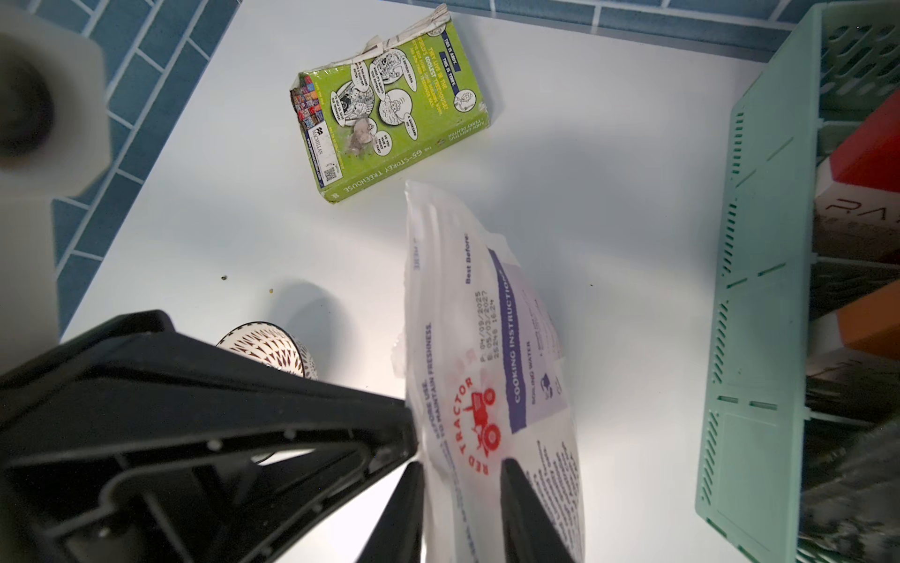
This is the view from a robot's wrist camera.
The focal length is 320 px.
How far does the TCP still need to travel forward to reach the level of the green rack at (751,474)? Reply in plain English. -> Estimated 6.6 cm.
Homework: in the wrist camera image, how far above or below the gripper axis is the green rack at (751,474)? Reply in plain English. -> Approximately 9.2 cm down.
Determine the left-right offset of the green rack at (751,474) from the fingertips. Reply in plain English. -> Should be 18.1 cm to the right.
